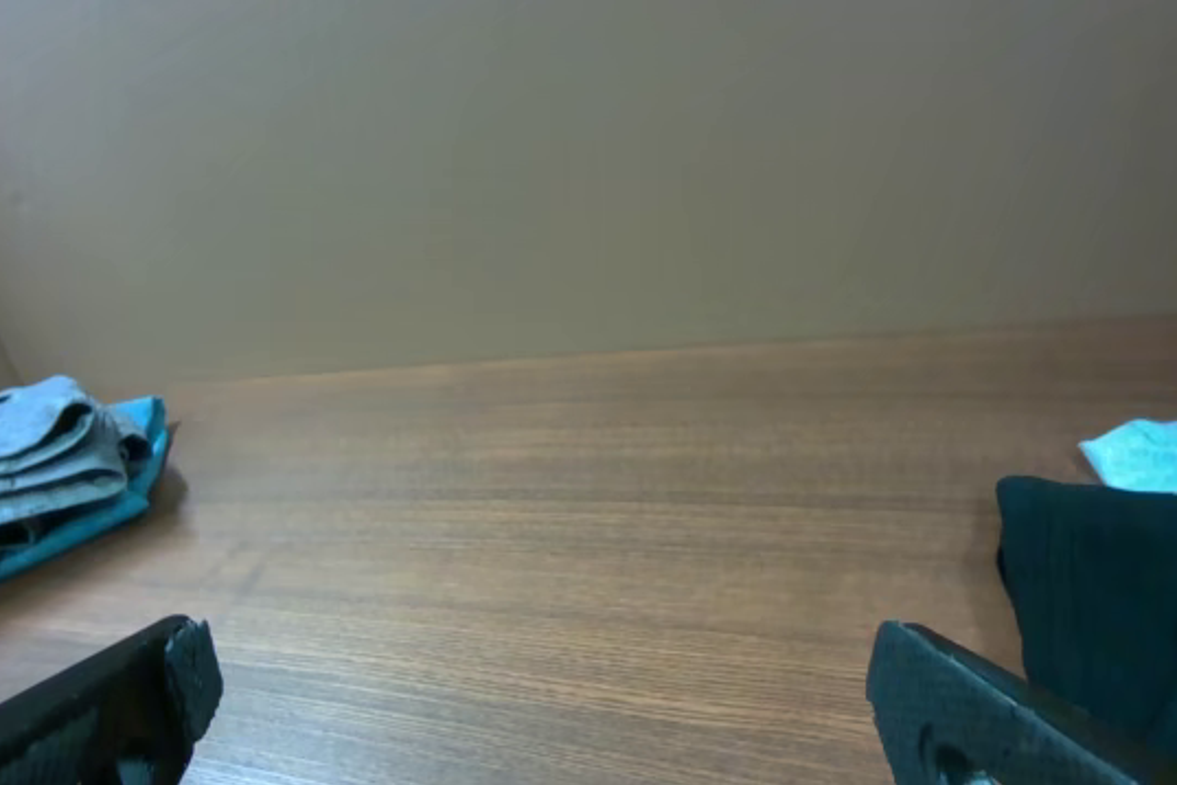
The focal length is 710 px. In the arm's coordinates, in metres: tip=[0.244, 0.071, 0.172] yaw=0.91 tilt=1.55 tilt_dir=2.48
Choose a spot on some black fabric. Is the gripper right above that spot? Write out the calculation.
Black fabric: at (1123, 562)
Going straight down, the gripper lands: below the picture
Error right in the picture ≈ 0.209 m
Error up in the picture ≈ 0.163 m
Picture right, in the arm's axes = (cos(yaw), sin(yaw)) = (cos(0.91), sin(0.91)) = (0.614, 0.790)
Picture up, in the arm's axes = (-sin(yaw), cos(yaw)) = (-0.790, 0.614)
Move = error right * picture right + error up * picture up = 0.209 * (0.614, 0.790) + 0.163 * (-0.790, 0.614) = (0.000, 0.265) m
Target = tip + move = (0.244, 0.071) + (0.000, 0.265) = (0.244, 0.336) m
Distance to move = sqrt(0.000^2 + 0.265^2) = 0.265 m
Lined up (within 0.02 m)? 0.265 >= 0.02, so no
